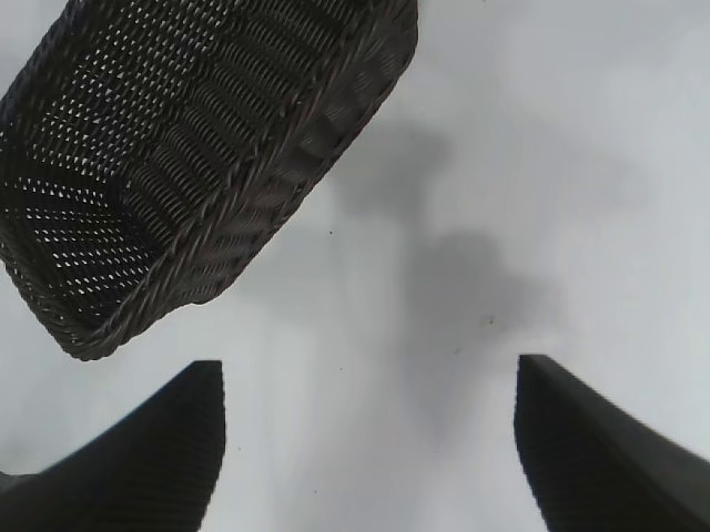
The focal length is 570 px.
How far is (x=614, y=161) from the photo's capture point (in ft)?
0.964

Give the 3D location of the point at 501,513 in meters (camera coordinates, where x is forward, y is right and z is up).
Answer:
(0.278, 0.069, -0.126)

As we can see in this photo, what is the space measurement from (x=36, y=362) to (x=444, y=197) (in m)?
0.324

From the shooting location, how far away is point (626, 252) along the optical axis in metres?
0.283

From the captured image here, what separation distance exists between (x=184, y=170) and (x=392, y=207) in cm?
14.7

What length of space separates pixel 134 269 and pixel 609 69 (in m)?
0.303

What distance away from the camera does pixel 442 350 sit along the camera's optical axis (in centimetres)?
30.8

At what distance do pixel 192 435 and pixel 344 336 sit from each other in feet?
0.759

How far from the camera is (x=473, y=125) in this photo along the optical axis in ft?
1.079

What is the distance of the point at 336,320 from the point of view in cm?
33.6

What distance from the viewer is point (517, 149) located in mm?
316

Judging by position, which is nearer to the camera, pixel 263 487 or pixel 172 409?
pixel 172 409

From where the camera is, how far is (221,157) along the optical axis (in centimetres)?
38.4

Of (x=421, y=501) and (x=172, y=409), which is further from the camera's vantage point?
(x=421, y=501)

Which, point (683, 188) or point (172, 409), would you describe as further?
point (683, 188)

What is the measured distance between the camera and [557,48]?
0.319 meters

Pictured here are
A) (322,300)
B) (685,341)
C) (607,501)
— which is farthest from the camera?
(322,300)

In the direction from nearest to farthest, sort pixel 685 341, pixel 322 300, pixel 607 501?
pixel 607 501 → pixel 685 341 → pixel 322 300

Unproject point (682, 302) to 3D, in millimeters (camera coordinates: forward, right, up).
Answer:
(269, 151, -23)

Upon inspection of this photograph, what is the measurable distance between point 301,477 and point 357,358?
73 mm

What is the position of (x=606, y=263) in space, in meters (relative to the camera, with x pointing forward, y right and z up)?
(0.285, 0.123, -0.005)

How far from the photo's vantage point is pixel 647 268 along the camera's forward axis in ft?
0.911

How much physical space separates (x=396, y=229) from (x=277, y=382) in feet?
0.380
